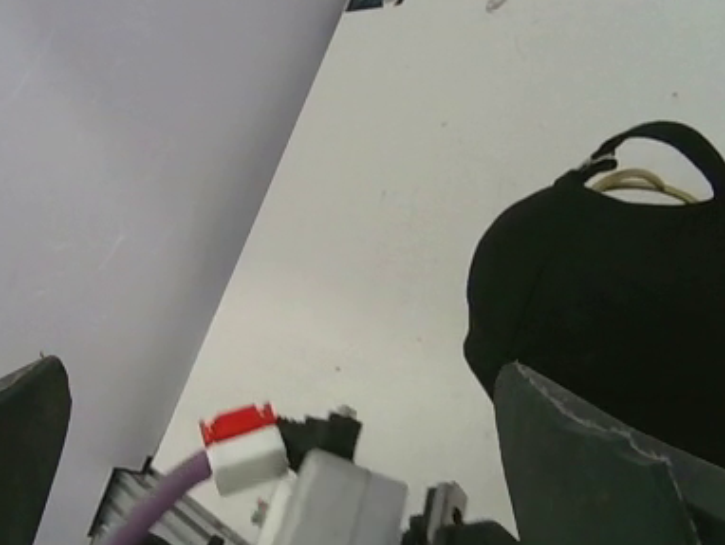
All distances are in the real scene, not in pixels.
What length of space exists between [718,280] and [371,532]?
0.901ft

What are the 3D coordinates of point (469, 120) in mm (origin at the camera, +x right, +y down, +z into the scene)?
(113, -161, 805)

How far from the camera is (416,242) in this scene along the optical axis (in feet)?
2.587

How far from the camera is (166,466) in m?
0.926

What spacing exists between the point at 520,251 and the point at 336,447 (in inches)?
9.70

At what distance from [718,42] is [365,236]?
386mm

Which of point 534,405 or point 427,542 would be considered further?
point 427,542

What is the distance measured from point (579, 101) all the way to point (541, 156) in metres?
0.061

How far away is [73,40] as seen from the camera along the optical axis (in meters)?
0.838

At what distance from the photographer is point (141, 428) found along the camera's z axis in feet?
3.264

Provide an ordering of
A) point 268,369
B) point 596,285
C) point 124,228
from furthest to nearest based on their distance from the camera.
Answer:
point 124,228, point 268,369, point 596,285

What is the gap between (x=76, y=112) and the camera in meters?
0.857

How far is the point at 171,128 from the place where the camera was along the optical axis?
94.4 cm

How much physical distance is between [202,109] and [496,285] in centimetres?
66.2

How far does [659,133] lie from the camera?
0.394 metres

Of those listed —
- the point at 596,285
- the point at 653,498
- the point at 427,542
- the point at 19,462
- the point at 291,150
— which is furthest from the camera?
the point at 291,150

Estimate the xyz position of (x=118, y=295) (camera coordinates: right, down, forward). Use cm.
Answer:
(-31.3, 2.9, 93.5)

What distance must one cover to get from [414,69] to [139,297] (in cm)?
45.0

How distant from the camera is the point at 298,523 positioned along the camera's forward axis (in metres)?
0.152

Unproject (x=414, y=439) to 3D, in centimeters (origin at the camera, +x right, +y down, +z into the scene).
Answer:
(4.8, 15.7, 69.7)

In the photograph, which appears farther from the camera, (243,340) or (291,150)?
(291,150)

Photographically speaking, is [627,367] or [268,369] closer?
[627,367]

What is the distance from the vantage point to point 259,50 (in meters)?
1.009
